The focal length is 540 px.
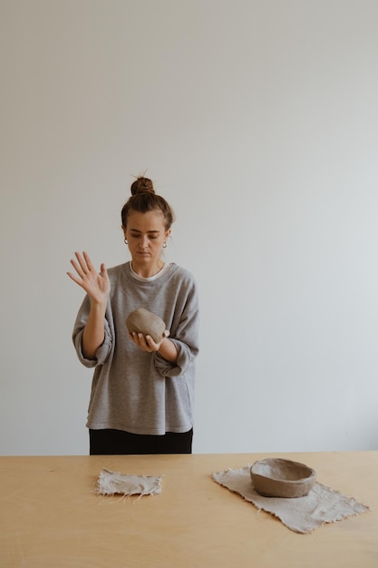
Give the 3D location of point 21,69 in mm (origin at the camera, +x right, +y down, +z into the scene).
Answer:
(-929, -1188, 2979)

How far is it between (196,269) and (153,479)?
174 cm

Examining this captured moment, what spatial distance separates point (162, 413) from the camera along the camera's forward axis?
1.76 meters

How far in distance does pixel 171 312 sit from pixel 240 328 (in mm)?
1307

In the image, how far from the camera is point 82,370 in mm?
2992

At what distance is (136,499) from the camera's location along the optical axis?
132 cm

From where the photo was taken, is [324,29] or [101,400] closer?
[101,400]

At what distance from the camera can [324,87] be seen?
318 cm

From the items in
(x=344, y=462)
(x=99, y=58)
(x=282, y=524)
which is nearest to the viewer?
(x=282, y=524)

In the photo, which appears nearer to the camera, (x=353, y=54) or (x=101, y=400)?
(x=101, y=400)

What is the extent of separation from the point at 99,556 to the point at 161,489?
13.6 inches

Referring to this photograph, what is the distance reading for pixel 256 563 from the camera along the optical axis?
1039mm

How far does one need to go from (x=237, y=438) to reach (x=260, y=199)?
4.55ft

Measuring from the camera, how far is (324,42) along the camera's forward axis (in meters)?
3.16

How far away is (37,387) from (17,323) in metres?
0.37

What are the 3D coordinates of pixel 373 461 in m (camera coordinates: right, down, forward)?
(0.55, 0.53, 1.61)

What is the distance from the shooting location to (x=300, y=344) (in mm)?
3143

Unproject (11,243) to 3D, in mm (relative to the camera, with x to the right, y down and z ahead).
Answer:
(-980, -223, 2965)

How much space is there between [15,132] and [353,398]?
97.4 inches

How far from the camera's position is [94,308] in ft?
5.71

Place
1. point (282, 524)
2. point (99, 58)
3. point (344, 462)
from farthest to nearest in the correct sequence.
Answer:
point (99, 58) → point (344, 462) → point (282, 524)

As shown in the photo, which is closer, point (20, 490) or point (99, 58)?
point (20, 490)

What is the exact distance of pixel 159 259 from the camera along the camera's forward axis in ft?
6.45
